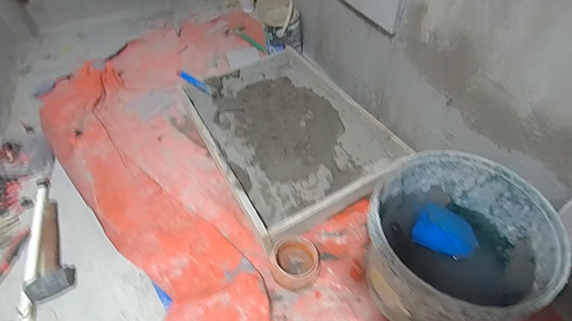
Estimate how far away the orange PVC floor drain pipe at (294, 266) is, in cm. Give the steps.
Opposite edges: (294, 234), (294, 291)
True size ≈ 14.2 cm
Size in pixels = 291 − 234 = 57 px
Focal length ≈ 310 px
Depth = focal length × true size ÷ size in pixels = 310 × 14.2 ÷ 57 = 77.2 cm
